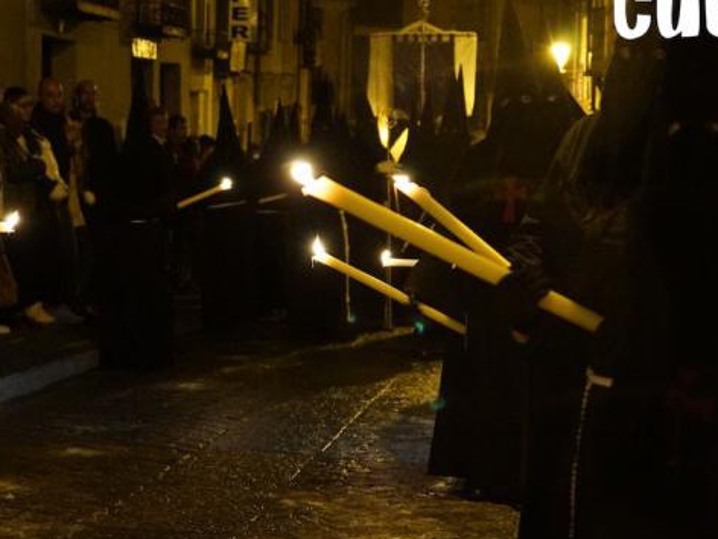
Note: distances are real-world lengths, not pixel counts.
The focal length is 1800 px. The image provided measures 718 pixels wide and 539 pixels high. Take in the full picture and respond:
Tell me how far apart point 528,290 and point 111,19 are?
84.2 ft

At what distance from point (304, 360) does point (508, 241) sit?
6.97m

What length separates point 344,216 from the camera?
678 inches

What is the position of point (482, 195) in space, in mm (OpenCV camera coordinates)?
(562, -335, 8185)

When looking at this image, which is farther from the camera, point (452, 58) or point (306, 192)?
point (452, 58)

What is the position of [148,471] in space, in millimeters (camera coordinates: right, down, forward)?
(-1084, 1037, 9294)

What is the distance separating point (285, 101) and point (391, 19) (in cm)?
1477

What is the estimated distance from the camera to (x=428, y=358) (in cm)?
1517

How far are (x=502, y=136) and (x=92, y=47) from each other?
72.9ft

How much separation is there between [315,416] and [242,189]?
6.90 meters

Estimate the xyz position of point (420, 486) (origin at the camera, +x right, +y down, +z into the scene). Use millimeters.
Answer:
(307, 1081, 8995)

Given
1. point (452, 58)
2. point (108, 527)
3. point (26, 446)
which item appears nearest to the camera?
point (108, 527)

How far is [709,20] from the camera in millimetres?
4035

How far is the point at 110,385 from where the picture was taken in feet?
42.3

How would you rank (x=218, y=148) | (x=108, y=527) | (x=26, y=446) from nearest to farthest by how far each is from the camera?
(x=108, y=527) < (x=26, y=446) < (x=218, y=148)

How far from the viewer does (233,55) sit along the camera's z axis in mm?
38030

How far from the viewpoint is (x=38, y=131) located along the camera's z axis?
1587cm

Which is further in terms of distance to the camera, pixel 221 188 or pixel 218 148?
pixel 218 148

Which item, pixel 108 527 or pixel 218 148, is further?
pixel 218 148

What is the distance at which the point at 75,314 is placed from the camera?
651 inches

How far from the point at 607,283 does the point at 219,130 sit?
13.6 m

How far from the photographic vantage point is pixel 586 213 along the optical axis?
5.15 meters

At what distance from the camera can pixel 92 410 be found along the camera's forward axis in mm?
11603
